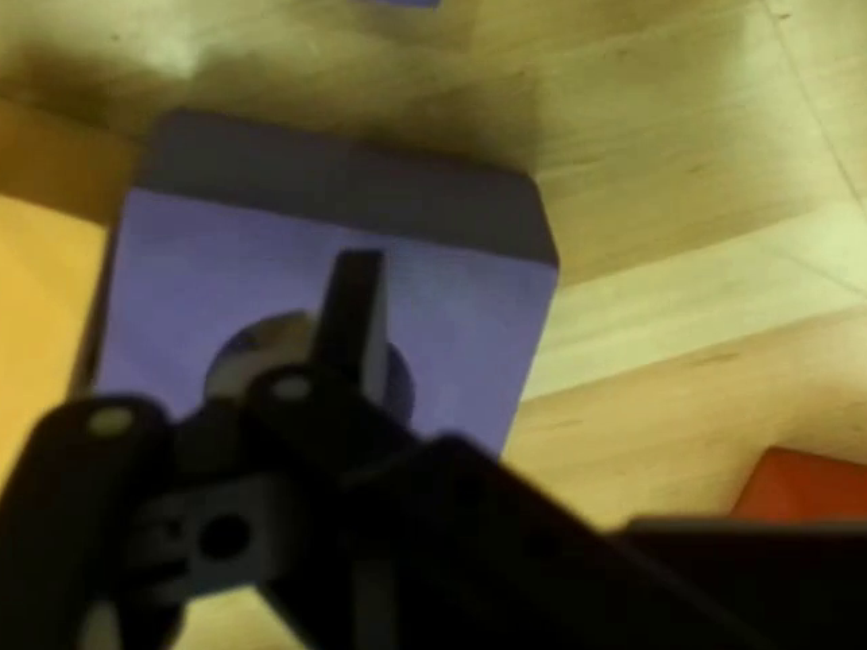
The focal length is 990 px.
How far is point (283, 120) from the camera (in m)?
0.199
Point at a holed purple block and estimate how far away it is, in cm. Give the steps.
Location: (259, 255)
Edge pixels: (109, 248), (542, 328)
Span in the image = √((542 − 109)² + (328 − 248)²) = 440 px
Physical span ≈ 7.7 cm
Depth = focal length × physical span ÷ span in the image = 990 × 7.7 ÷ 440 = 17.3 cm
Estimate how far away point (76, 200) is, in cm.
16.9
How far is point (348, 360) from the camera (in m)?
0.123
